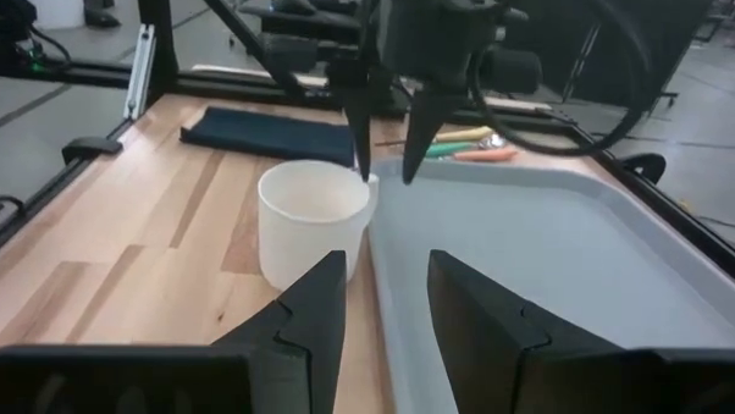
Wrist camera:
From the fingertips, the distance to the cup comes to 0.240 meters.
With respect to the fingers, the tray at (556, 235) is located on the right.
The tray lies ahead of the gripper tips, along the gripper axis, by 0.312 meters.
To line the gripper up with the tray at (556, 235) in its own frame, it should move 0.225 meters to the right and 0.145 meters down.
